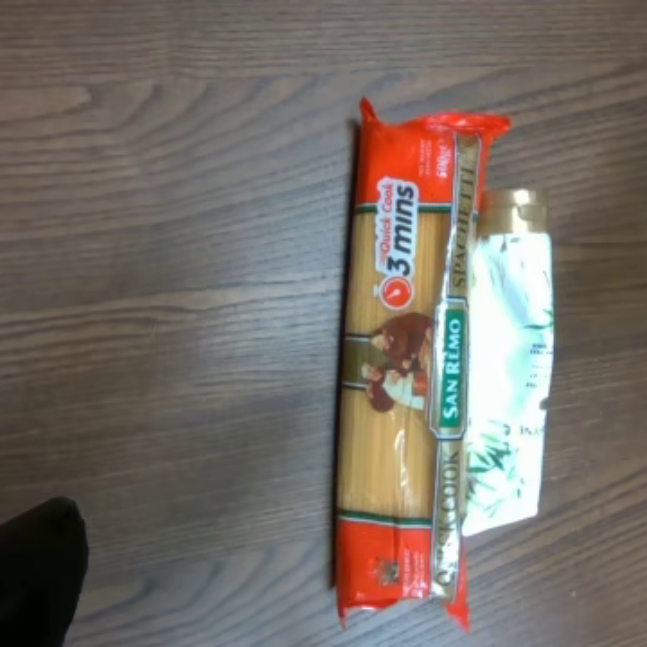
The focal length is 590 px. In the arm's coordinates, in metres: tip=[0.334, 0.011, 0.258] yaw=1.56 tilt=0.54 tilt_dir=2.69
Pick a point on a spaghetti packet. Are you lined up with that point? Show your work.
Spaghetti packet: pixel (401, 493)
Where the gripper would land: (271, 389)
Gap right in the picture ≈ 0.073 m
Gap up in the picture ≈ -0.057 m
Picture right, in the arm's axes = (cos(yaw), sin(yaw)) = (cos(1.56), sin(1.56)) = (0.011, 1.000)
Picture up, in the arm's axes = (-sin(yaw), cos(yaw)) = (-1.000, 0.011)
Move = gap right × picture right + gap up × picture up = 0.073 × (0.011, 1.000) + (-0.057) × (-1.000, 0.011) = (0.058, 0.072) m
Goal = tip + move = (0.334, 0.011) + (0.058, 0.072) = (0.392, 0.083) m
Distance to move = √(0.058² + 0.072²) = 0.092 m
Lined up (within 0.02 m)? 0.092 ≥ 0.02, so no
